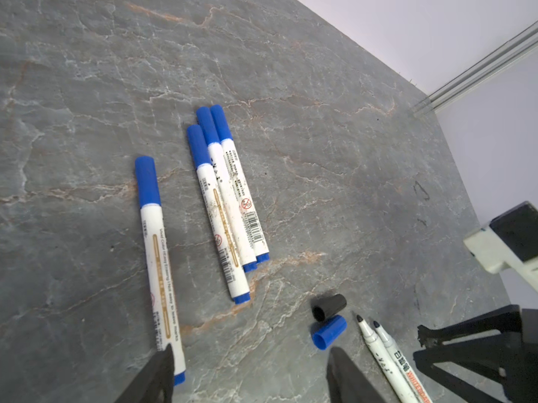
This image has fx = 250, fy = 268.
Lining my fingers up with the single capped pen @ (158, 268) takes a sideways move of 5.1 centimeters left.
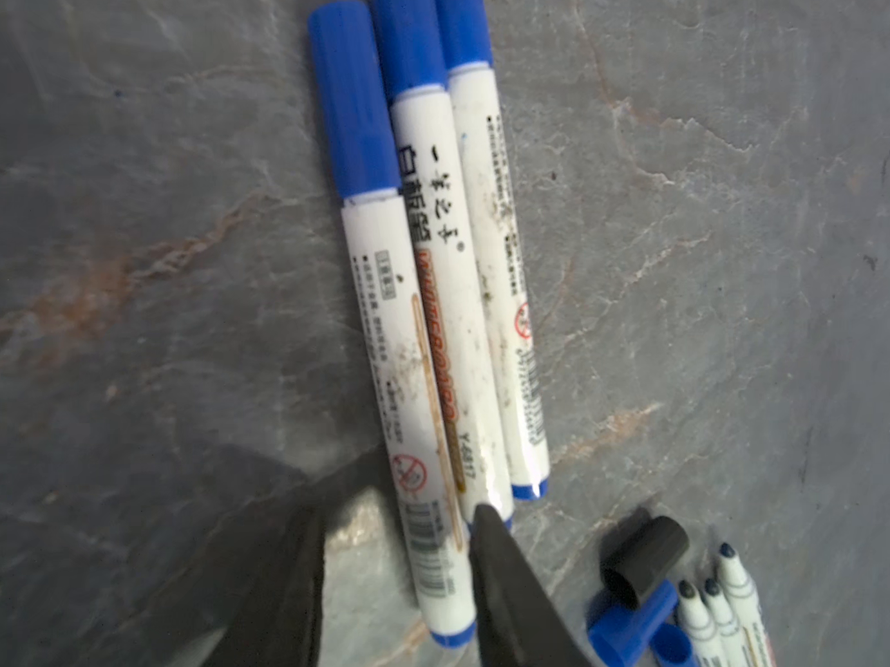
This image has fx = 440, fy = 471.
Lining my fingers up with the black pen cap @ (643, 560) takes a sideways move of 8.9 centimeters right.
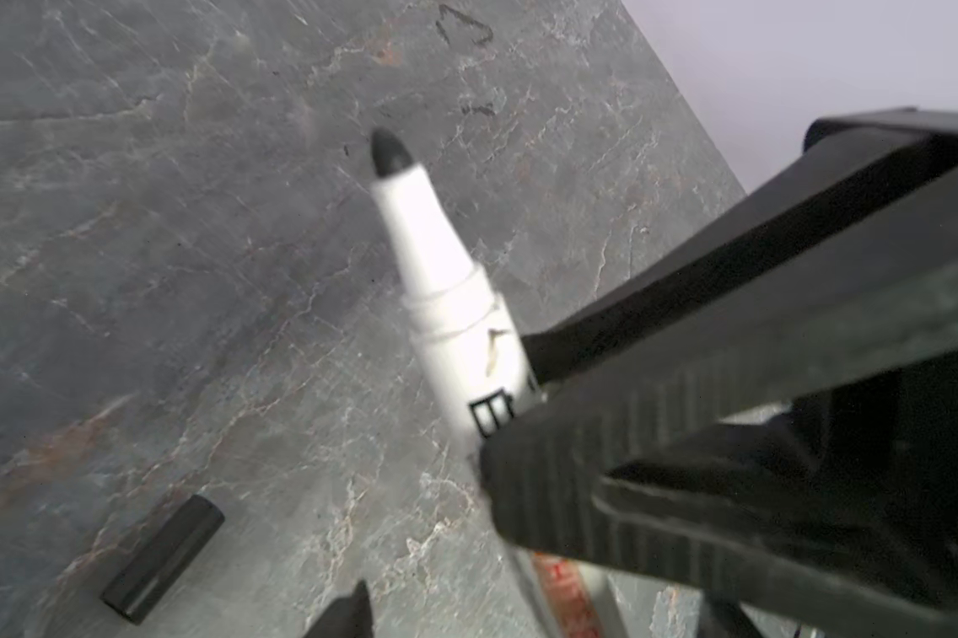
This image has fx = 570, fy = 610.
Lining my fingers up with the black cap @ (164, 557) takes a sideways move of 10.5 centimeters left.
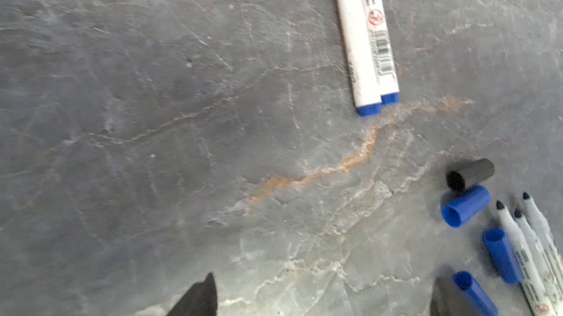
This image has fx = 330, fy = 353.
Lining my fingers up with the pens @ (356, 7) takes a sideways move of 2.4 centimeters right.
